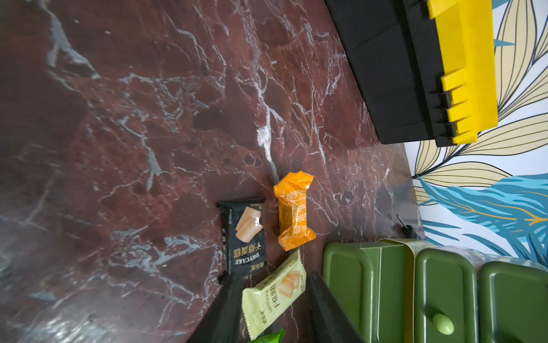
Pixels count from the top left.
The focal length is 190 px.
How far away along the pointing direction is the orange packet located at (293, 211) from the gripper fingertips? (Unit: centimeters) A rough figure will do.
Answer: 12cm from the fingertips.
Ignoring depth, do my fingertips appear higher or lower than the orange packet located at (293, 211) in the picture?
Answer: In the picture, the fingertips appear lower than the orange packet located at (293, 211).
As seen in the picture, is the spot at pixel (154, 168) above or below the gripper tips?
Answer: The spot at pixel (154, 168) appears above the gripper tips in the picture.
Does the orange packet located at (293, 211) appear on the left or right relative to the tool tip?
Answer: My answer: right.
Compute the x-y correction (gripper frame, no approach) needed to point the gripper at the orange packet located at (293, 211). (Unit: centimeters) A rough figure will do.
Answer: You'd move 2cm to the right and 5cm down.
